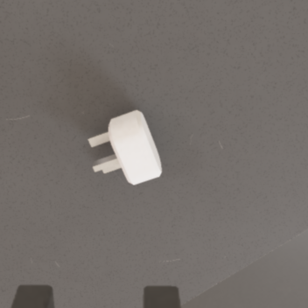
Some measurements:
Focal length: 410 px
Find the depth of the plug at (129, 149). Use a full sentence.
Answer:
The camera is separated from the plug at (129, 149) by 25.9 centimetres.
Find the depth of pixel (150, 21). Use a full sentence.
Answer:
The camera is separated from pixel (150, 21) by 25.8 centimetres.
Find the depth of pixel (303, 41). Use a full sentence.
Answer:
The camera is separated from pixel (303, 41) by 26.8 centimetres.
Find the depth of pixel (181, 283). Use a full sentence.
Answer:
The camera is separated from pixel (181, 283) by 35.2 centimetres.
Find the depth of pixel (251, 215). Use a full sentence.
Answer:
The camera is separated from pixel (251, 215) by 32.4 centimetres.
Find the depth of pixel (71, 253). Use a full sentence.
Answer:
The camera is separated from pixel (71, 253) by 33.3 centimetres.
